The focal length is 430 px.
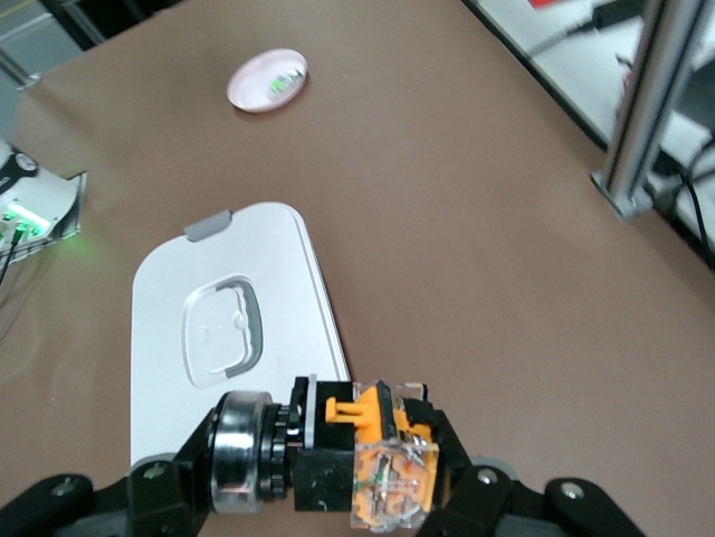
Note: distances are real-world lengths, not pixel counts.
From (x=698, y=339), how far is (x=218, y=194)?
30.15 inches

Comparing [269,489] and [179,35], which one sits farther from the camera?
[179,35]

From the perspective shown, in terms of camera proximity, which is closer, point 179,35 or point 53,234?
point 53,234

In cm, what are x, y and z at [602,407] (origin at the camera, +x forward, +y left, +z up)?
(47.4, -26.8, -15.2)

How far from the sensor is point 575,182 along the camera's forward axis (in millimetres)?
615

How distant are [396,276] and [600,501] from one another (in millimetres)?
526

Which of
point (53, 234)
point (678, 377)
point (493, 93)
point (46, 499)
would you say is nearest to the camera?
point (46, 499)

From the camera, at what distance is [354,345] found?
0.59m

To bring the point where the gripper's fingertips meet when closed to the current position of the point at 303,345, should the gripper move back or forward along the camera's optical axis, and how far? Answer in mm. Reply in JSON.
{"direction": "forward", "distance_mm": 288}

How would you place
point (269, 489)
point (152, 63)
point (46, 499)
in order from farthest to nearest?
1. point (152, 63)
2. point (269, 489)
3. point (46, 499)

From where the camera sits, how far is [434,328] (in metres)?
0.57

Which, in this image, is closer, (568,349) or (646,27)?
(646,27)

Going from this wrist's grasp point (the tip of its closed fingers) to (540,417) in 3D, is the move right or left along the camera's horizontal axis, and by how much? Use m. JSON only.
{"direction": "right", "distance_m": 0.214}

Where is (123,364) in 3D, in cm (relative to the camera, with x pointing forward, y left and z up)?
(69.2, 38.2, -15.1)

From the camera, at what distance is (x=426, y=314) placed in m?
0.58

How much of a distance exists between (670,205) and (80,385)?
0.91 meters

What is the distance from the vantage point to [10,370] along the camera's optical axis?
2.484ft

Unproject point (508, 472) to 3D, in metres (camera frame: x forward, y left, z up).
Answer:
(0.465, -0.161, -0.219)

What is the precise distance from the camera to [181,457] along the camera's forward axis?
12.0 centimetres

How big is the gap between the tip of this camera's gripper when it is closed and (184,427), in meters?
0.33

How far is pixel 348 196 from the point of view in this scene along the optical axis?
2.380 feet

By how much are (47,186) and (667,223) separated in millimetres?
1097

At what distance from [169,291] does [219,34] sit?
0.88 meters

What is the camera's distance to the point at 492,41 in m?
0.81

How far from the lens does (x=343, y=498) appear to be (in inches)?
4.70

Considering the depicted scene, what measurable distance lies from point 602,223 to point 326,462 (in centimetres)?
57.8

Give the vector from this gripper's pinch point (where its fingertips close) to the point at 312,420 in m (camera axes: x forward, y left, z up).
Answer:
(-0.041, 0.003, 0.017)
